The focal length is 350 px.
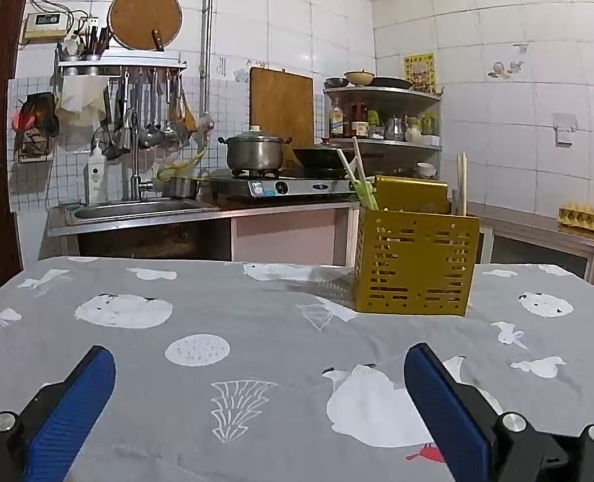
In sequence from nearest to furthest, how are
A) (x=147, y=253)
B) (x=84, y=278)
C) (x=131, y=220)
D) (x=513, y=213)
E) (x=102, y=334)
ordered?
1. (x=102, y=334)
2. (x=84, y=278)
3. (x=131, y=220)
4. (x=147, y=253)
5. (x=513, y=213)

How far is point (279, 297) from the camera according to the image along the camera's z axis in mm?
453

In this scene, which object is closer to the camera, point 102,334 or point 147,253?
point 102,334

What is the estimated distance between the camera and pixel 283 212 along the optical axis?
1391 millimetres

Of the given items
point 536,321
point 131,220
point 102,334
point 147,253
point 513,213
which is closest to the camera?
point 102,334

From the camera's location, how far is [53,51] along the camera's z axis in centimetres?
110.1

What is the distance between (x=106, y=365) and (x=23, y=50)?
1683 mm

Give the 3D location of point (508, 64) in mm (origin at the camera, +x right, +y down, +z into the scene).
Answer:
(1261, -1023, 1591)

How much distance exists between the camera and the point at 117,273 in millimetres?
489

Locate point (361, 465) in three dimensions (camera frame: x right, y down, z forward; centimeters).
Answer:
(4.6, 14.2, 19.0)

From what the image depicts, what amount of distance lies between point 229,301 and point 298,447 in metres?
0.249

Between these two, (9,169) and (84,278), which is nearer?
(84,278)

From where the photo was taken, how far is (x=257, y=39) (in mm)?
1729

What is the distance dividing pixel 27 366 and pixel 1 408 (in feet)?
0.211

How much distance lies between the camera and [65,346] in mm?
280

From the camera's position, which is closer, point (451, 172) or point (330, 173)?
point (330, 173)

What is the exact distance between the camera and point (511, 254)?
1.307 m

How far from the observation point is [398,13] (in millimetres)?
2086

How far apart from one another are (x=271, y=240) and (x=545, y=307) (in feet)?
3.492

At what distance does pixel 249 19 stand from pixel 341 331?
1.882 m

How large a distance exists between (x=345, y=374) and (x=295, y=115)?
6.129 feet

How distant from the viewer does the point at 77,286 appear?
16.49 inches

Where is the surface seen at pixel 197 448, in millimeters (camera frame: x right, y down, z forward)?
(-62, 136, 195)
